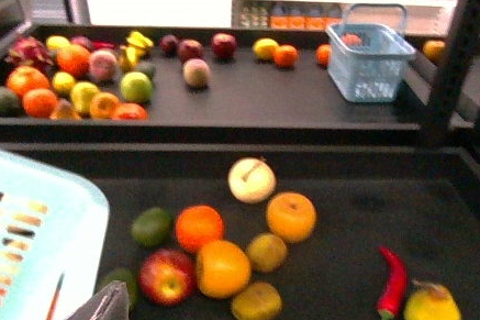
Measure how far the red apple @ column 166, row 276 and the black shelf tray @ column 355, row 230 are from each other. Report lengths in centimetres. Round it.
Somewhere around 38 cm.

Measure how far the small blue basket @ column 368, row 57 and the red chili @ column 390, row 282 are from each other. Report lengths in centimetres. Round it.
Somewhere around 84 cm.

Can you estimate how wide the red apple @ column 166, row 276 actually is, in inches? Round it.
Just about 3 in.

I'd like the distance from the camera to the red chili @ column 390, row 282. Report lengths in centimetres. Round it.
Roughly 69 cm from the viewpoint.

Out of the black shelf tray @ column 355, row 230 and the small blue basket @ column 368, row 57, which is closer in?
I'd say the black shelf tray.

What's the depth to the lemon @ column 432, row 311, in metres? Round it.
That's 0.60 m.

